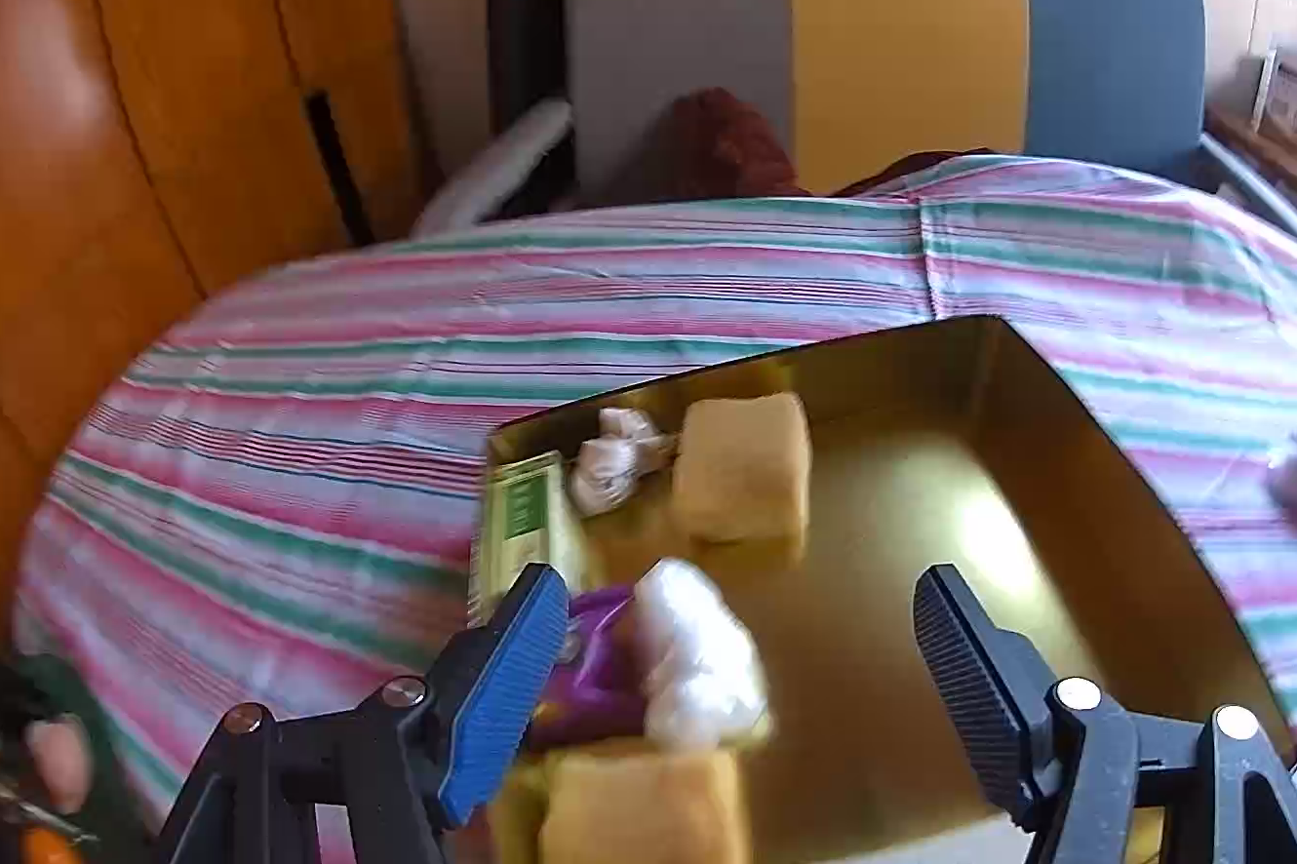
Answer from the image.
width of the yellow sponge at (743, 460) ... 5.7 cm.
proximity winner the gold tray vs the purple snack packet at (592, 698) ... The purple snack packet.
